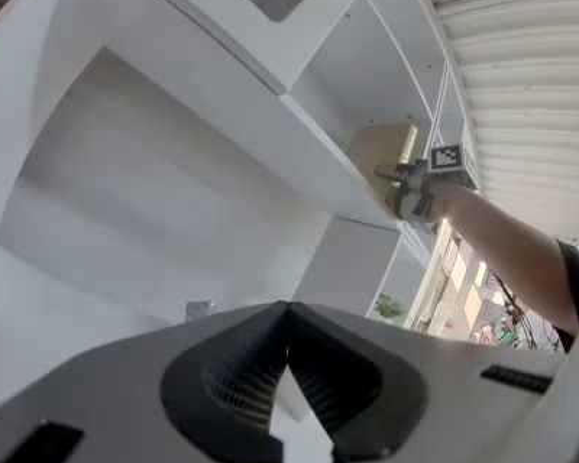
Prompt: The spot at 99,261 is less than 20 centimeters from camera, true?
Response: No

Prompt: Roughly how far is the spot at 113,26 from the spot at 99,261 in the actual scene in centimeters?
Response: 44.0 centimeters

Prompt: How much distance separates the camera from the spot at 296,239 in centimeters?
Response: 68.3 centimeters

Prompt: what depth is the spot at 227,216 at
In centimeters, please.
Response: 53.0 centimeters

Prompt: What is the direct line distance between the spot at 388,135 and the spot at 381,119 in centimeters?
Response: 14.9 centimeters

Prompt: Along the viewing direction, how far away is the spot at 381,119 in centimeters?
Response: 57.9 centimeters

Prompt: Let me know the depth of the spot at 388,135. In centimeters, please.
Response: 47.7 centimeters

